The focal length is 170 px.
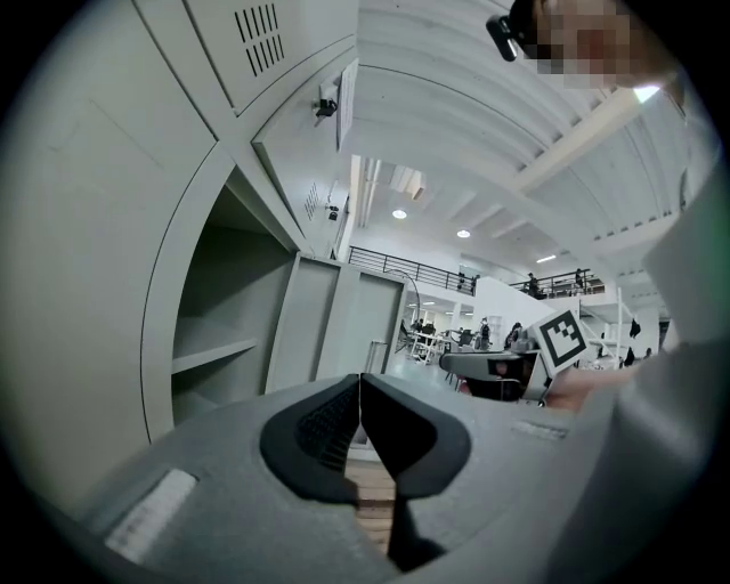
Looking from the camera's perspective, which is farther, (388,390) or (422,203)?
(422,203)

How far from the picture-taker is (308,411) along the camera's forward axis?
0.207 feet

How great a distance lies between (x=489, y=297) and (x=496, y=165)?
17.315 ft

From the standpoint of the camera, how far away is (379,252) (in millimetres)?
5960

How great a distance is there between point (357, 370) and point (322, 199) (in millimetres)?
420

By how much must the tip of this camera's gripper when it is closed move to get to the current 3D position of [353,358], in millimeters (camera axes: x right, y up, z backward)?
(-28, -100, -253)

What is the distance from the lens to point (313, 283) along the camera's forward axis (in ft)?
1.178

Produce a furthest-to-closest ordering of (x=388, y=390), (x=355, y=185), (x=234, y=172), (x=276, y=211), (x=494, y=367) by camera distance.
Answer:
(x=355, y=185) → (x=276, y=211) → (x=494, y=367) → (x=234, y=172) → (x=388, y=390)

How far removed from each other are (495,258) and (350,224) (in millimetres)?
5102

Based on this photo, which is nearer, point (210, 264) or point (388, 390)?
point (388, 390)

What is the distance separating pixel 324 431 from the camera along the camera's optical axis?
0.221ft

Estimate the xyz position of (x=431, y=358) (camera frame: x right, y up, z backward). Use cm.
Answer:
(178.9, -178.8, -406.8)

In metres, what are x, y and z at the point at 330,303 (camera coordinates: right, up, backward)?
(-0.067, -0.031, -0.358)

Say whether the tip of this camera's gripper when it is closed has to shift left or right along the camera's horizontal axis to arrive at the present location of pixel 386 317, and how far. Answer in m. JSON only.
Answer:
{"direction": "right", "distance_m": 0.046}

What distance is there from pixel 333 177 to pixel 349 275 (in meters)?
0.298

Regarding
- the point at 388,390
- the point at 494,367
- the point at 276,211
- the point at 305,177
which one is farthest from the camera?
the point at 305,177

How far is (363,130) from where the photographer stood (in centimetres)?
117.0

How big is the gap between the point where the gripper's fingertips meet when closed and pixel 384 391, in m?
0.029

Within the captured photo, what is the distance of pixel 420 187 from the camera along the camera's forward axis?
13.002ft

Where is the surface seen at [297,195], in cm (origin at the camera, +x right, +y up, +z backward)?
(-10.7, 15.5, -25.5)

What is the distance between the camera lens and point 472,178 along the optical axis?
125.0 cm

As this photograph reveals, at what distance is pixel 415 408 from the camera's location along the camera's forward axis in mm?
64

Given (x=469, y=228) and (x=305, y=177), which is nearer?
(x=305, y=177)

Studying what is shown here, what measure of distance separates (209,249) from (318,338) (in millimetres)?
365

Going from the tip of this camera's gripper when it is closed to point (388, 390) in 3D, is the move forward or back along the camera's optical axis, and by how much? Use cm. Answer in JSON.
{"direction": "back", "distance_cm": 2.8}

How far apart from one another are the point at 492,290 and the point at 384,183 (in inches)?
197.42

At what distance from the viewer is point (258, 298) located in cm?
34.9
